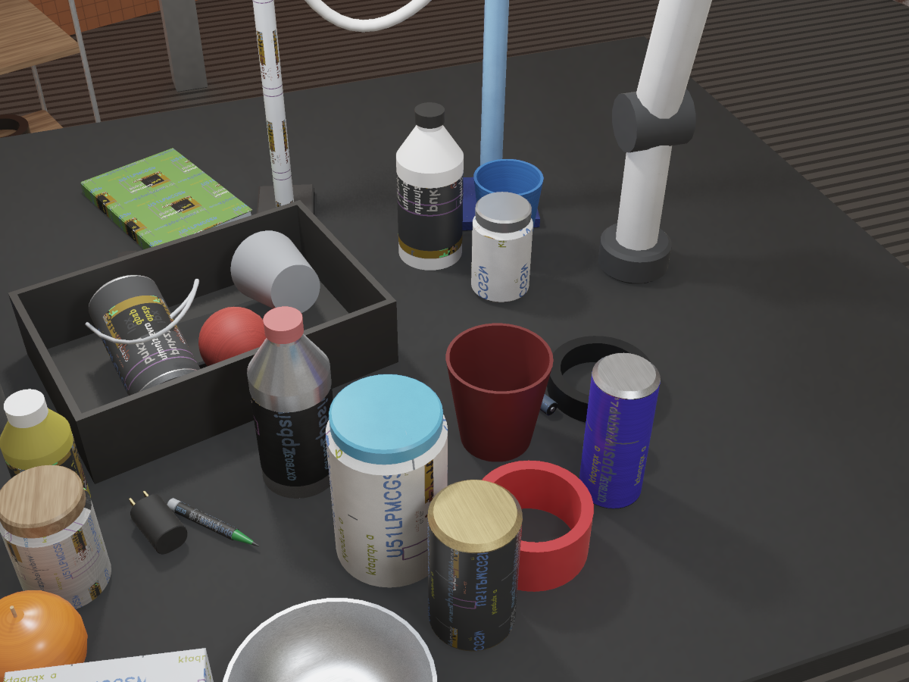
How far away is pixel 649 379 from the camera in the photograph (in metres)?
0.851

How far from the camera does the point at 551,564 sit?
0.843m

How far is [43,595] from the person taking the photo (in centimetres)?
77.4

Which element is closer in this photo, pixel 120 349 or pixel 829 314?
pixel 120 349

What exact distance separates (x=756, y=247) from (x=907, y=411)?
0.898 ft

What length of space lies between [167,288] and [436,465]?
44.2 cm

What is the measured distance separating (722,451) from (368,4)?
3200 mm

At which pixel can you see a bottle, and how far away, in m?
(291, 406), 0.864 m

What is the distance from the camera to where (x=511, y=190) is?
119.1 cm

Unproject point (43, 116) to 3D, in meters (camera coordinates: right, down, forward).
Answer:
(-0.817, -0.447, 2.193)

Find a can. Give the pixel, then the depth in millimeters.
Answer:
(138, 320), 980 millimeters

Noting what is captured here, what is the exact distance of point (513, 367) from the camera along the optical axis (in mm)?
981

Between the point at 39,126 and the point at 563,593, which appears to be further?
the point at 39,126

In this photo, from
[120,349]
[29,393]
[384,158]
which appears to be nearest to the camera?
[29,393]

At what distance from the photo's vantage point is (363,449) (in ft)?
2.515

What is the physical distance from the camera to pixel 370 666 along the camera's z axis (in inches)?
31.53

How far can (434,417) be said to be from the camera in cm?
78.9

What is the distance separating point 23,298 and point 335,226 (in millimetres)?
354

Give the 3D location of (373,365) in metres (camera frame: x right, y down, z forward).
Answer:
(-0.077, 0.023, 1.050)
